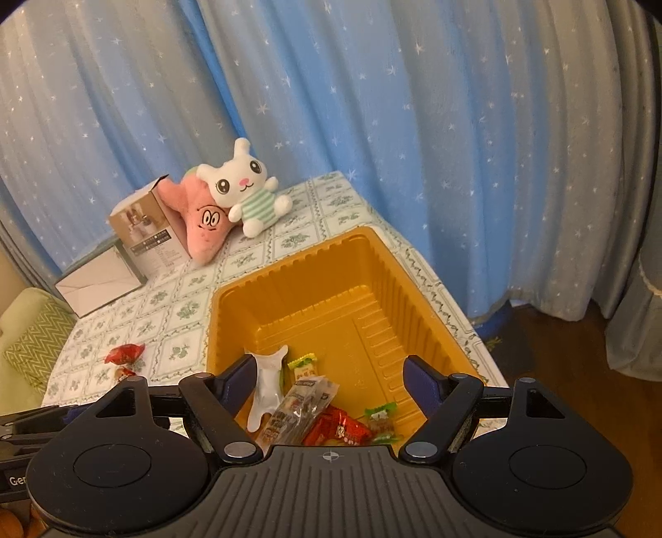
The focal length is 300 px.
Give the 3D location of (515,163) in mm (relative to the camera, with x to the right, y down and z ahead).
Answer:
(549, -365, 745)

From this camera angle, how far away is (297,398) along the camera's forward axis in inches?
9.88

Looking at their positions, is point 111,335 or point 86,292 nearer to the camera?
point 111,335

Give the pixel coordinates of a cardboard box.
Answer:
(149, 232)

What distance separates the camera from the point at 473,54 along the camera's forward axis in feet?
1.784

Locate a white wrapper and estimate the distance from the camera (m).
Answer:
(267, 383), 0.299 m

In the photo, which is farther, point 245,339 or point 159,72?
point 159,72

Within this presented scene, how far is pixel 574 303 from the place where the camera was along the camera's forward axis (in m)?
0.922

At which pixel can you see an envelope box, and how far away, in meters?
[99,284], 0.611 meters

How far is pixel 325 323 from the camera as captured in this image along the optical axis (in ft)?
1.222

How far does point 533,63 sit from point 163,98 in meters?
1.002

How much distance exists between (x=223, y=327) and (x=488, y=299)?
1.041 m

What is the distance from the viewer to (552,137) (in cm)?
65.1

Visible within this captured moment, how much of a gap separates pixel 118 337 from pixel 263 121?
588mm

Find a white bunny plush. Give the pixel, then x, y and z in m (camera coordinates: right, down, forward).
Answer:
[246, 193], at (-0.160, -0.180, 0.565)

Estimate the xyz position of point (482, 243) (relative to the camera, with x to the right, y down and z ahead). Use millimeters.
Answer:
(482, -136, 890)

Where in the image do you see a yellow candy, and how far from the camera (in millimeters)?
(306,366), 313 millimeters

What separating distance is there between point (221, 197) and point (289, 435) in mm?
478

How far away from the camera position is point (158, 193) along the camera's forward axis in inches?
22.14

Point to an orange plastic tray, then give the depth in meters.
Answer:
(315, 290), 0.395 meters

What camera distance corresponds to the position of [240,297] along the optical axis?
0.385m

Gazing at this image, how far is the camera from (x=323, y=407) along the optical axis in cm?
24.7
